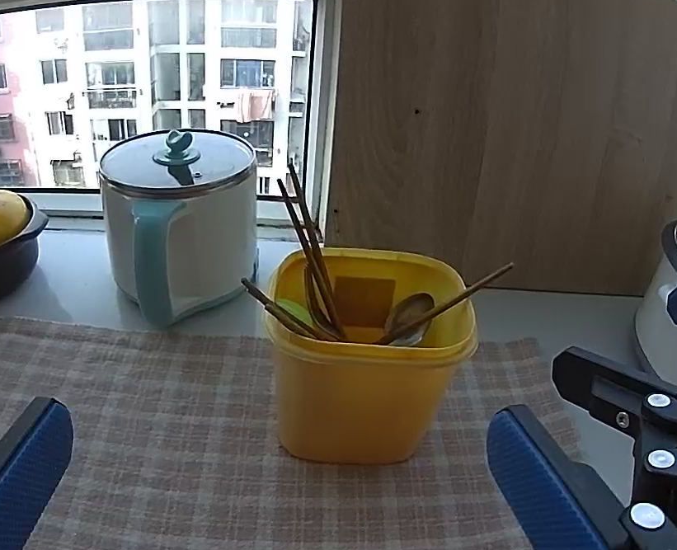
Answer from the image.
(1) Of the surface at (16, 434) and the checked cloth located at (150, 524), which is a longer way from the camera?
[A] the checked cloth located at (150, 524)
[B] the surface at (16, 434)
Solution: [A]
(2) Tell me the distance from the viewpoint to the yellow plastic container located at (369, 367).
[A] 152mm
[B] 315mm
Solution: [B]
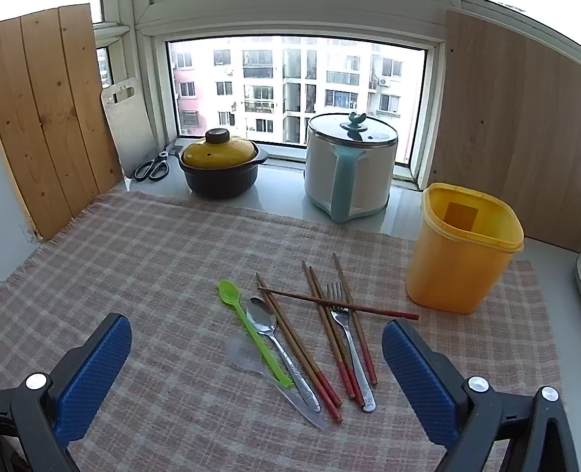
(3) Of the yellow bin located at (462, 256) and the surface at (240, 48), which is a longer way from the camera?
[A] the yellow bin located at (462, 256)
[B] the surface at (240, 48)
Solution: [B]
(4) Tell me the distance from the viewpoint to the checked cloth located at (135, 266).
[A] 431mm
[B] 629mm
Solution: [A]
